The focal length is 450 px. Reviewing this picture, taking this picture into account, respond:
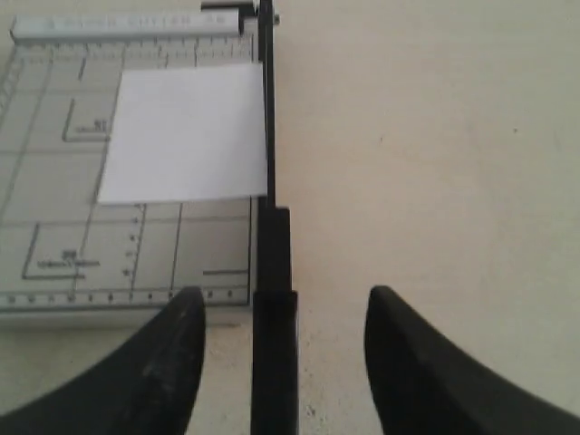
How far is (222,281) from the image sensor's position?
0.763ft

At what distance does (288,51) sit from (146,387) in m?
0.332

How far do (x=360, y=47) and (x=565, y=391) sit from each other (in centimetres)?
27.4

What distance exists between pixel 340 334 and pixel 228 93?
0.551 feet

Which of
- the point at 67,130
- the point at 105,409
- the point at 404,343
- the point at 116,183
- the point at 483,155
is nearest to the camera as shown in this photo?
the point at 105,409

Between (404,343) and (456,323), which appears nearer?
(404,343)

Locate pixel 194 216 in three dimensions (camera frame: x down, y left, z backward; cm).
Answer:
(1.0, 5.3, -25.2)

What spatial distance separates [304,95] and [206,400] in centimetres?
22.1

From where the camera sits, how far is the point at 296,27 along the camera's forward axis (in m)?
0.381

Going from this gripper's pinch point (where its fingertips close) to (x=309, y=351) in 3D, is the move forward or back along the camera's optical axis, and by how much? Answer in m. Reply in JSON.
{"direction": "forward", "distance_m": 0.130}

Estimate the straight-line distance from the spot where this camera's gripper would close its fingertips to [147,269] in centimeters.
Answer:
13.8

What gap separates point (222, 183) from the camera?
263 mm

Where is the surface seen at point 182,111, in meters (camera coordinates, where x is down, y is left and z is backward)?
(-0.057, 0.068, -0.290)

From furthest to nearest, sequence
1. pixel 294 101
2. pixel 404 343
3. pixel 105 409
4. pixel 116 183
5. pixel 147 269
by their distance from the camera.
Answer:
pixel 294 101 > pixel 116 183 > pixel 147 269 > pixel 404 343 > pixel 105 409

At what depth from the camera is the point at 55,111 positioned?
29.2 centimetres

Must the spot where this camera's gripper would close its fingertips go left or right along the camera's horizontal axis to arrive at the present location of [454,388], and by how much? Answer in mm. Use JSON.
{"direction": "right", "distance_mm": 27}

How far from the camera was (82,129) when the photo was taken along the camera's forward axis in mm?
284

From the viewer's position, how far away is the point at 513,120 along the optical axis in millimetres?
325

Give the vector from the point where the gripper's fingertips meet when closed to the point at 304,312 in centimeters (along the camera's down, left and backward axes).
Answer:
(3.4, -1.0, -14.1)

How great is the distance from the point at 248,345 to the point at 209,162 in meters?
0.109

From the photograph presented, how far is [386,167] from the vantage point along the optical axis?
12.17 inches

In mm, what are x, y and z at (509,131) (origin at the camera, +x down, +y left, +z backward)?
(-48, -158, -321)

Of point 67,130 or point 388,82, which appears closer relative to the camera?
point 67,130

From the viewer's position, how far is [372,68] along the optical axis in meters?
0.355

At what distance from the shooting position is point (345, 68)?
356mm

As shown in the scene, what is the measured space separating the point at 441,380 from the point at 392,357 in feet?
0.071

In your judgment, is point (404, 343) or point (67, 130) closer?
point (404, 343)
